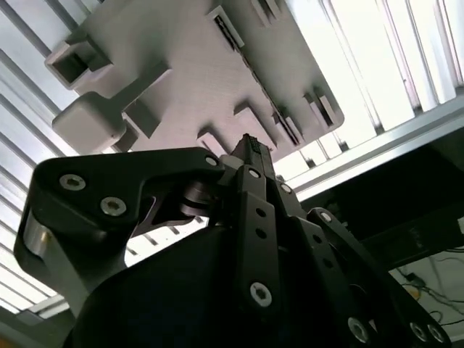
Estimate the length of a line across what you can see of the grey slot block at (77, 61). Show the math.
True size: about 4.7 cm
Edges: (58, 78), (97, 45)
Apparent size = sqrt((97 - 58)^2 + (78 - 45)^2) = 51 px
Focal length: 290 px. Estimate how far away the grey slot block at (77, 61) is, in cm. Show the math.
Depth = focal length * true size / apparent size = 290 * 4.7 / 51 = 26.7 cm
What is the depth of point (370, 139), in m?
0.31
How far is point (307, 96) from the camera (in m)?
0.28
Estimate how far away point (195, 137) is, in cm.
30.7
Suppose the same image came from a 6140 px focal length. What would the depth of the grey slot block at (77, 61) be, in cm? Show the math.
Depth = focal length * true size / apparent size = 6140 * 4.7 / 51 = 565.8 cm
